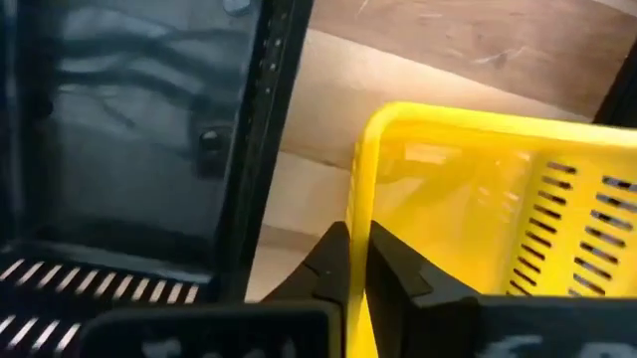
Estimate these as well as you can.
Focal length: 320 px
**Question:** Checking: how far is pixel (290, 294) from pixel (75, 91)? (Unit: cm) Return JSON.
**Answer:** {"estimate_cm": 12.7}

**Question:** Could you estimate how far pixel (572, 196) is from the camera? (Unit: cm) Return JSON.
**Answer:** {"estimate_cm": 13.6}

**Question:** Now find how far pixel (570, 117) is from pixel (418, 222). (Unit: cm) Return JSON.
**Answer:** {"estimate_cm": 8.8}

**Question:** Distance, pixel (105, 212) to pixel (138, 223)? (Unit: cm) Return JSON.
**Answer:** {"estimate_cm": 1.5}

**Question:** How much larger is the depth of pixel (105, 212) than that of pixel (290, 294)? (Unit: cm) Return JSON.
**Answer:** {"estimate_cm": 8.4}

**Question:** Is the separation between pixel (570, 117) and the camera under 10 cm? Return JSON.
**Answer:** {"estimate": false}

